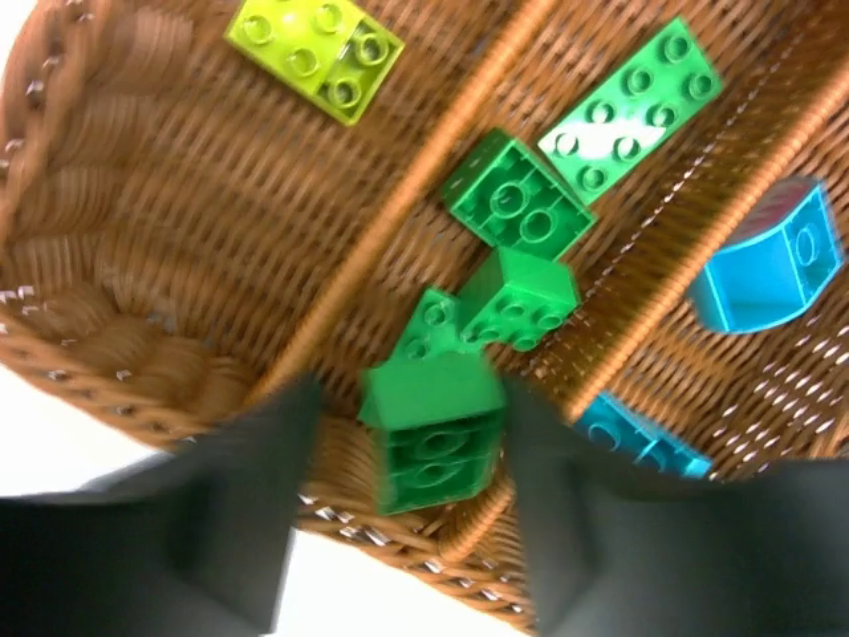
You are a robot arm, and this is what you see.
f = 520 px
### From the small dark green lego seen at (502, 193), which vertical direction in the image leads to the dark green studded plastic brick seen at (665, 85)? Pick up or down.
[A] up
[B] down
[A]

### To get the small dark green lego seen at (502, 193) over to the dark green studded plastic brick seen at (665, 85), would it have to go right or left in the image?
[A] right
[B] left
[A]

### Is the dark green studded plastic brick seen at (665, 85) too wide to fit between gripper fingers opened all the way to 2 cm?
[A] No
[B] Yes
[B]

### Is the small dark green lego seen at (502, 193) skinnier than 6 cm?
[A] Yes
[B] No
[A]

